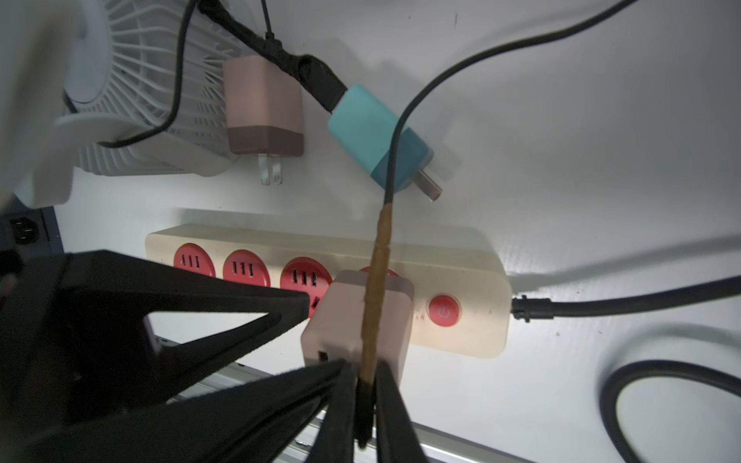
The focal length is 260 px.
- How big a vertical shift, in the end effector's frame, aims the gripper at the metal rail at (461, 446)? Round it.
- down: 5 inches
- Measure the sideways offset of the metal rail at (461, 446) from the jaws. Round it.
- right: 3 inches
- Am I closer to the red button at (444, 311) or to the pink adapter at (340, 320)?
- the pink adapter
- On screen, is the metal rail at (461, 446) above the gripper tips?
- no
